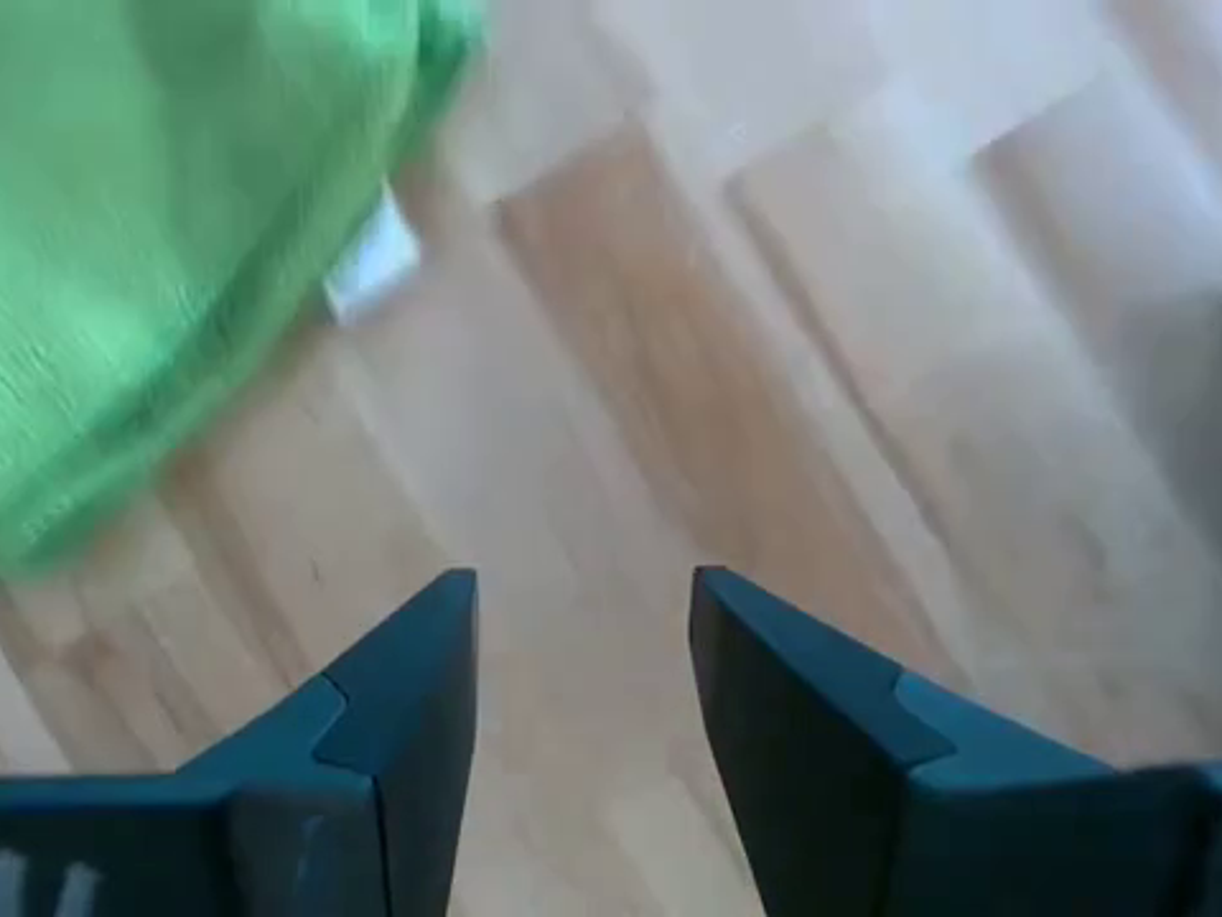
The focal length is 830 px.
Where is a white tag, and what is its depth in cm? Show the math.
Location: (367, 263)
Edge pixels: (338, 321), (407, 220)
Span in the image = sqrt((407 - 338)^2 + (321 - 220)^2) = 122 px
Actual span ≈ 2.6 cm
Depth = focal length * actual span / span in the image = 830 * 2.6 / 122 = 17.7 cm
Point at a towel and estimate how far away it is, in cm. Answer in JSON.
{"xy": [70, 255], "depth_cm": 17.4}
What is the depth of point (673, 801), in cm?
16.8
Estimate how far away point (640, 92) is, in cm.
17.5
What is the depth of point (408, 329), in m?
0.173
